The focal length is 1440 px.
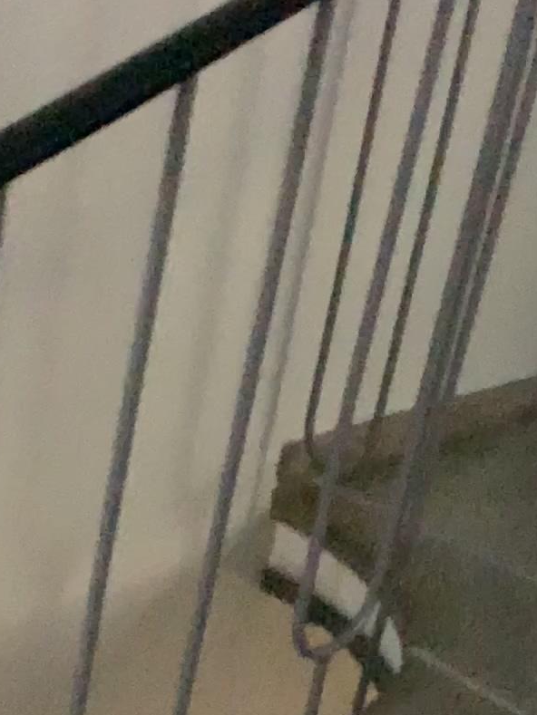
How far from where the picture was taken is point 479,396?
278 centimetres

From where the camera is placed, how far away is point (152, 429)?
6.69ft

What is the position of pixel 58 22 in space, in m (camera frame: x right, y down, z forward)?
(-0.22, -0.36, 1.60)

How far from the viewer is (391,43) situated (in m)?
2.10

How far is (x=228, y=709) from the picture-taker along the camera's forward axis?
2.40m

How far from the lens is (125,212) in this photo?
1.77 meters

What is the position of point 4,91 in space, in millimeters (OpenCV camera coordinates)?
(-278, -279, 1564)

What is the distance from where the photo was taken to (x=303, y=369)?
2166mm

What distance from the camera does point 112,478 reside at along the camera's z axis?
1276 millimetres

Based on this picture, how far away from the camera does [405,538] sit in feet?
5.83

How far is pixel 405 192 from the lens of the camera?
2211mm
